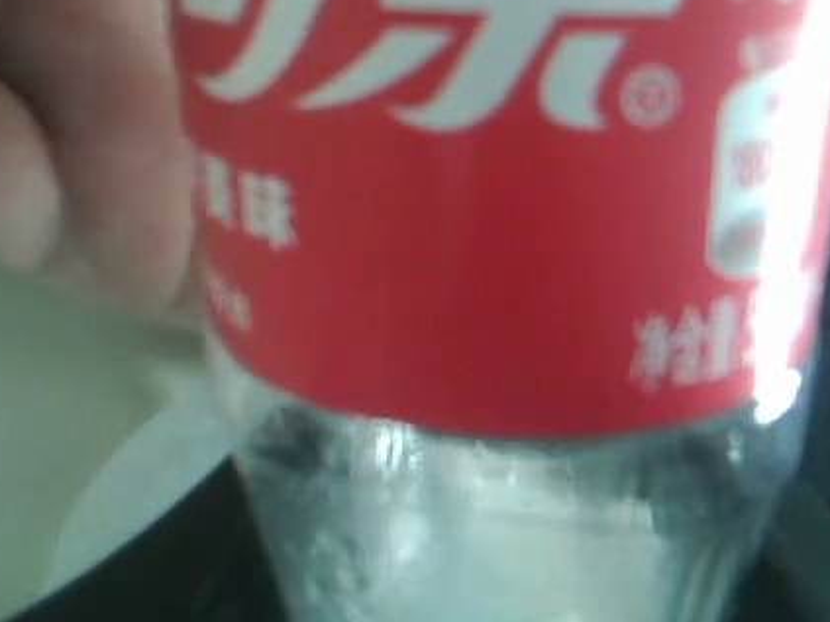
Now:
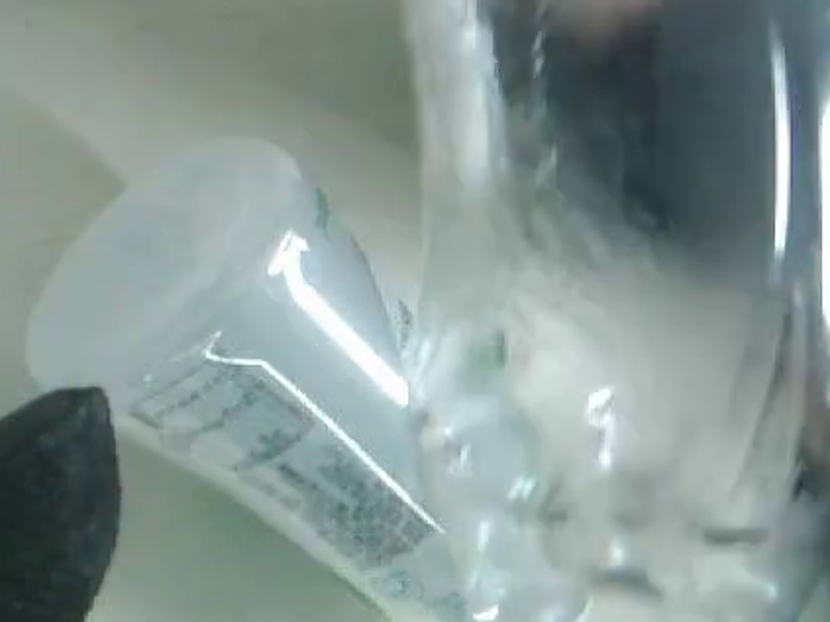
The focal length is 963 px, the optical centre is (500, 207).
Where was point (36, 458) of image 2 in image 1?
on the gripper
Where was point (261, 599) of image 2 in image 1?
out of view
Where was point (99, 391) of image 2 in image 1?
on the gripper
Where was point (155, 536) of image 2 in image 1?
out of view
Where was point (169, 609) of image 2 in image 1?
out of view
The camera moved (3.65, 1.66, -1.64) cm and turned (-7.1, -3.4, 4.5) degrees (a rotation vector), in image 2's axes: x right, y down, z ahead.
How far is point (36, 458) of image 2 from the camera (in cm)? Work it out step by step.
In image 1: it moves with the camera, so can't triangulate
Depth by eye ≈ 10.0 cm
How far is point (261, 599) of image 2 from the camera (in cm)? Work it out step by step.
In image 1: out of view, so can't triangulate
Depth by eye ≈ 26.5 cm
